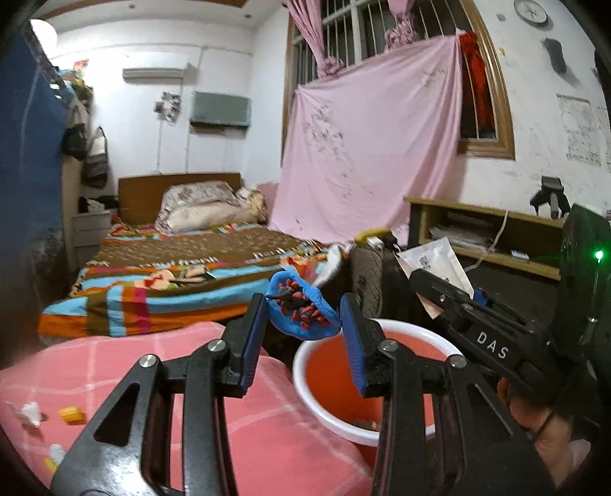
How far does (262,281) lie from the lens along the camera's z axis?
742mm

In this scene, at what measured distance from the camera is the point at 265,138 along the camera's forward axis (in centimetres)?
218.3

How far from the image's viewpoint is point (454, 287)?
0.434 ft

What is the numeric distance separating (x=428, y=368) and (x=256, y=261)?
1.028 metres

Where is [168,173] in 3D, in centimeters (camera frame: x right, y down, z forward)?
(-143.4, -76.0, 216.4)

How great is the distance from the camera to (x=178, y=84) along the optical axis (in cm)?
195.0

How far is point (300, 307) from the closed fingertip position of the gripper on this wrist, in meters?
0.016

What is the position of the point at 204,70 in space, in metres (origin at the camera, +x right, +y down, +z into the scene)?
(-1.164, -2.078, 2.070)

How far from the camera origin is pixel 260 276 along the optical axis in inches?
30.01

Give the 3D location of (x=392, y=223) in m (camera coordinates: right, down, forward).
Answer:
(0.459, -0.103, 1.123)

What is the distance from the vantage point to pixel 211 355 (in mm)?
69

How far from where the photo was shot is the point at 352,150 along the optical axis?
4.352 ft

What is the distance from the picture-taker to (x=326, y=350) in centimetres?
36.7

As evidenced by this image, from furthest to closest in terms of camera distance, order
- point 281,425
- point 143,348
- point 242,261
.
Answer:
point 242,261 → point 143,348 → point 281,425

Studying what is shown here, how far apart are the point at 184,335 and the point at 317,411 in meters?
0.206

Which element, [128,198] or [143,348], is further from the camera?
[128,198]

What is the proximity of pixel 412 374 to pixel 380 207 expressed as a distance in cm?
122.4

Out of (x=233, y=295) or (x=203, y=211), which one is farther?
(x=203, y=211)

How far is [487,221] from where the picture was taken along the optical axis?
59.4 cm

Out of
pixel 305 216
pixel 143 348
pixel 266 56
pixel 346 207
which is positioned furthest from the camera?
pixel 266 56

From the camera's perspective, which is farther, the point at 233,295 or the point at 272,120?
the point at 272,120

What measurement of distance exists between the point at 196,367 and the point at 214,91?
9.893ft

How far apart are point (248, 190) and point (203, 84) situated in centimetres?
147.6

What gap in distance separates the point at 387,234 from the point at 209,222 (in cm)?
151.5

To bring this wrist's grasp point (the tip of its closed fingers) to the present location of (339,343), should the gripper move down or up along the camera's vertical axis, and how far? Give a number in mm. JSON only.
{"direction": "down", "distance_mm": 145}

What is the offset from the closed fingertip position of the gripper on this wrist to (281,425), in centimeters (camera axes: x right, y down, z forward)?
(-1.8, 12.8, 3.2)

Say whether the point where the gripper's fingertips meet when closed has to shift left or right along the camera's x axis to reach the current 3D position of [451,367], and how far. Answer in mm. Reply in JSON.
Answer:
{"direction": "right", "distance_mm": 51}
